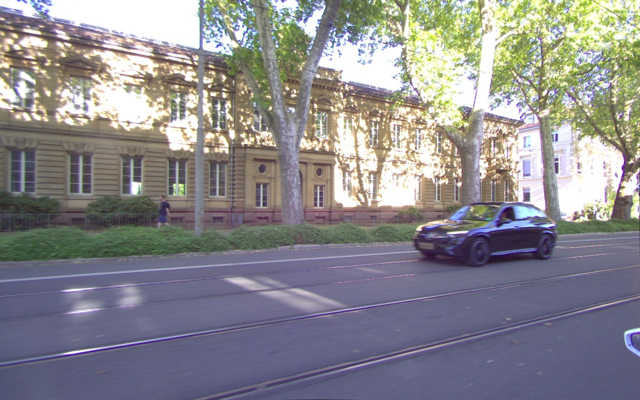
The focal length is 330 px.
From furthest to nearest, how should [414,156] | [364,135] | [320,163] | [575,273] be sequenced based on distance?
1. [414,156]
2. [364,135]
3. [320,163]
4. [575,273]

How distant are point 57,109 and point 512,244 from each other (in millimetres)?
22365

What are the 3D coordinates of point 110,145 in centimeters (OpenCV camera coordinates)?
(-1221, -315, 1890)

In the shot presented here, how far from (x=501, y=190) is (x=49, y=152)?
38098 millimetres

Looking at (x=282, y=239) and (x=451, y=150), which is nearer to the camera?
(x=282, y=239)

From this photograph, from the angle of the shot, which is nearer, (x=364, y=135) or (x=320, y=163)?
(x=320, y=163)

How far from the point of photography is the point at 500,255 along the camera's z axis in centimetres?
939

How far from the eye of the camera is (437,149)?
31286mm

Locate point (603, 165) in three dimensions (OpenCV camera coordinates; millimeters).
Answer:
(40003, -5091, 46739)

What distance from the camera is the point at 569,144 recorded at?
1658 inches

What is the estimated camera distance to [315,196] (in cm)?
2718

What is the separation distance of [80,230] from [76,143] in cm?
1167

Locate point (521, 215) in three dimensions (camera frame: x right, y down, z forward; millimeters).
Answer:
(5889, 358, 9702)

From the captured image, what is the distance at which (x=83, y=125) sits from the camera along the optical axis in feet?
59.7

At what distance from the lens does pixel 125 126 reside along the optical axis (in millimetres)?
19336

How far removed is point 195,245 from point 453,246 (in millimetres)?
7668

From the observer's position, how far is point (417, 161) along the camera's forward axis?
29815 mm

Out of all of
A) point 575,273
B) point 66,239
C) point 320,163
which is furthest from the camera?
point 320,163

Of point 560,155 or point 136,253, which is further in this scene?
point 560,155

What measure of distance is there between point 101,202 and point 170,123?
20.3 ft

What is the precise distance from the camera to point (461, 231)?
8.85 m

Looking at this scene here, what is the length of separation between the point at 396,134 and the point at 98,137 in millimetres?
25892

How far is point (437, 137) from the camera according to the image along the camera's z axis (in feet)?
105
